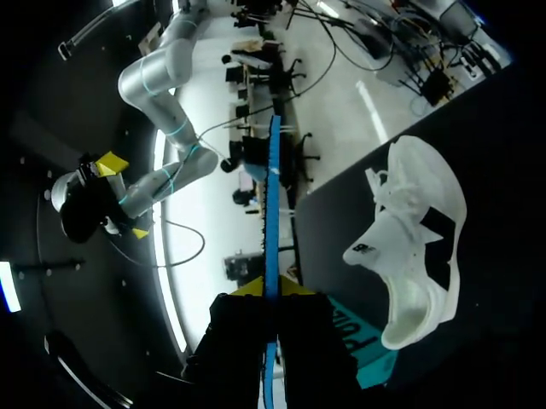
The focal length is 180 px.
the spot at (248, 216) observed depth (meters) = 3.2
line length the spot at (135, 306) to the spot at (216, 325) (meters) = 3.6
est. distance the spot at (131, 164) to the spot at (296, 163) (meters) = 3.0
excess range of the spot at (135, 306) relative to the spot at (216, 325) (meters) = 2.1
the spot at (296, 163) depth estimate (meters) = 2.7
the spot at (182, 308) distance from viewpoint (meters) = 2.8
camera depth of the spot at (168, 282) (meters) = 2.6
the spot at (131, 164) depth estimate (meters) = 2.6
